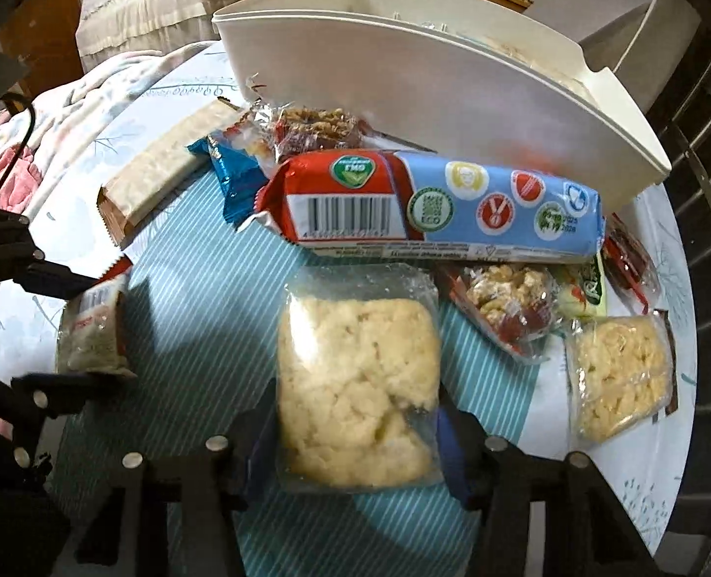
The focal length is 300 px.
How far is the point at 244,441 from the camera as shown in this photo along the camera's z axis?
0.075m

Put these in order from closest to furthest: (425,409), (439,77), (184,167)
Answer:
(425,409) < (439,77) < (184,167)

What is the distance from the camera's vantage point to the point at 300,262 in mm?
143

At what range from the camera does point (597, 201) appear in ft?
0.359

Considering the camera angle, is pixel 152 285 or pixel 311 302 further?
pixel 152 285

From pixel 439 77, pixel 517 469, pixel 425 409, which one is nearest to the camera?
pixel 517 469

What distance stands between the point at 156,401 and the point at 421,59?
0.689ft

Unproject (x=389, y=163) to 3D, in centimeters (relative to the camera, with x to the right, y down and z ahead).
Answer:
(1.2, -4.5, 10.2)

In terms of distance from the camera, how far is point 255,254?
14.4 centimetres

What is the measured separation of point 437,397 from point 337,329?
42mm

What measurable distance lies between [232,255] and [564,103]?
0.183m

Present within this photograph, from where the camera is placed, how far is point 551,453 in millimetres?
111

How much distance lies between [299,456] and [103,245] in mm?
177

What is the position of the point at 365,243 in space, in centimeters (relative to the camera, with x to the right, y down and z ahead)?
(0.4, -1.7, 11.4)

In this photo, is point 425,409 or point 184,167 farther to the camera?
point 184,167

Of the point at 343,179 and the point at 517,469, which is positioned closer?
the point at 517,469

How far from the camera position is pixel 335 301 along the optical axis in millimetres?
105

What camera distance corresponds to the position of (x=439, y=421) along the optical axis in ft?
0.301

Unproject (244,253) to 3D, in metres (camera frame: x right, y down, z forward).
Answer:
(-0.055, -0.018, 0.144)

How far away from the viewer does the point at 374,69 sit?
13.3cm

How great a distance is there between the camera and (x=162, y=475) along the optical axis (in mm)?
59

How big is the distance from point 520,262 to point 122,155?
0.962 feet

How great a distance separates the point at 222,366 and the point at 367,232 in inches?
3.35
